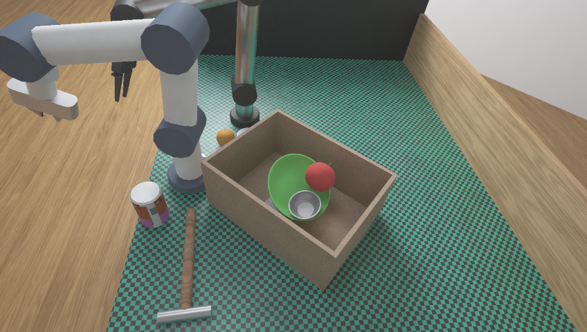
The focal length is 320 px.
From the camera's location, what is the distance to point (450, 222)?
92.9 centimetres

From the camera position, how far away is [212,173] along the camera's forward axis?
0.776 metres

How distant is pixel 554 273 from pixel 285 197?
0.707 metres

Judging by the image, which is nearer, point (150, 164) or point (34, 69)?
point (34, 69)

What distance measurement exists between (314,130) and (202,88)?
0.619 meters

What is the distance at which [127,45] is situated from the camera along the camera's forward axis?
0.618 meters

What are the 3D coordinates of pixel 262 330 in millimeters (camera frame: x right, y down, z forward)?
(-67, 359, 688)

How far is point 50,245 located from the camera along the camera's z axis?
150.4 centimetres

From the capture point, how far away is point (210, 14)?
1344 millimetres

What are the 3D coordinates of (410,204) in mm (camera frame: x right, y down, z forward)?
(358, 117, 963)

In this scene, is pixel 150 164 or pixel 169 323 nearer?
pixel 169 323

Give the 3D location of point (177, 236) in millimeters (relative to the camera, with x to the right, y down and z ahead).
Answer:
(-303, 184, 826)

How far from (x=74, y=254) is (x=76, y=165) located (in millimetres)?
606

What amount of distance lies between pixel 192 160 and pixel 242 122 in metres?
0.302

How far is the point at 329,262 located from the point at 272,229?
0.521 feet

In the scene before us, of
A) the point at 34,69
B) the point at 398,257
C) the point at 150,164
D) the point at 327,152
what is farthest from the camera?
the point at 150,164

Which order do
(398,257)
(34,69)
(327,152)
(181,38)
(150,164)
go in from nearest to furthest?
(181,38), (34,69), (398,257), (327,152), (150,164)

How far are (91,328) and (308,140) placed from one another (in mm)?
1182

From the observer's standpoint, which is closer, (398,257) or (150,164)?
(398,257)

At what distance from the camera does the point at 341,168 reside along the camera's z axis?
0.911 meters

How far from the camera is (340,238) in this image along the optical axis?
0.857 metres

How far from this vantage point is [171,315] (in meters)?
0.669

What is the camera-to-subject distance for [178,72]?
638 millimetres
